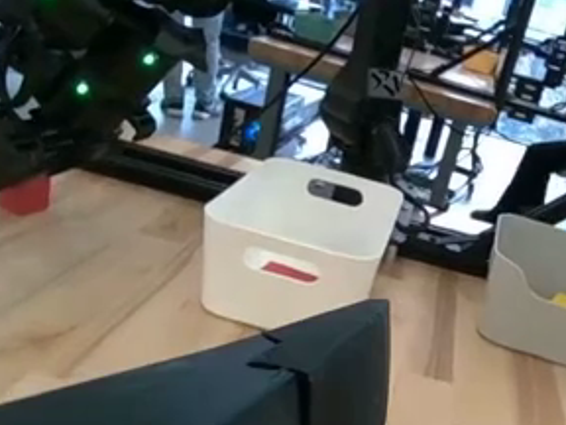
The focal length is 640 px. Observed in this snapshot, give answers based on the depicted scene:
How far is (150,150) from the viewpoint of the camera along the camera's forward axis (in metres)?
0.805

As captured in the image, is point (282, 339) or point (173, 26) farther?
point (173, 26)

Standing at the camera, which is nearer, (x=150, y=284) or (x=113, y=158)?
(x=150, y=284)

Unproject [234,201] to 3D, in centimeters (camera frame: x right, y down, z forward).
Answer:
(-3.7, -0.9, 56.6)

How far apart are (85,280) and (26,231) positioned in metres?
0.092

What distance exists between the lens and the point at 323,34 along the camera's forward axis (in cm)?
218.2

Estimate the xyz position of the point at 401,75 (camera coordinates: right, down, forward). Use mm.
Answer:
(123, -141, 647)

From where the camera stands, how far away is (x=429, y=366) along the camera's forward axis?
0.500 m

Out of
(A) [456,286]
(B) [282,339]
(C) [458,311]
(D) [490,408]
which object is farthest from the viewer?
(A) [456,286]

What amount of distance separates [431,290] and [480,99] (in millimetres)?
1538

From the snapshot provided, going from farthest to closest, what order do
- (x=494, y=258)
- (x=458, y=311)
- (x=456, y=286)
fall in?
(x=456, y=286) > (x=458, y=311) > (x=494, y=258)

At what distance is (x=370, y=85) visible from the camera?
63.5cm

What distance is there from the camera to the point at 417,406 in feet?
1.483

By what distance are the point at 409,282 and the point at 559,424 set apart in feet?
0.722

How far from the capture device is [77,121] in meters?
0.549

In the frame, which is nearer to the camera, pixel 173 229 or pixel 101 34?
pixel 101 34

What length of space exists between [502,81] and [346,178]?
1646 mm

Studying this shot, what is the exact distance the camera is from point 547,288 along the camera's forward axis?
61.9cm

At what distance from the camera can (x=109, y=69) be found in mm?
527

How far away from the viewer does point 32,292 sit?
514 millimetres

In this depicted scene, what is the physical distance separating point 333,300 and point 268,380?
432 millimetres

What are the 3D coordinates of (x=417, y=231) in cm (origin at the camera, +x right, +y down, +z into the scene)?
(15.2, 2.1, 70.4)

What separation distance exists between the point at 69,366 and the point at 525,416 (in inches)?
12.57
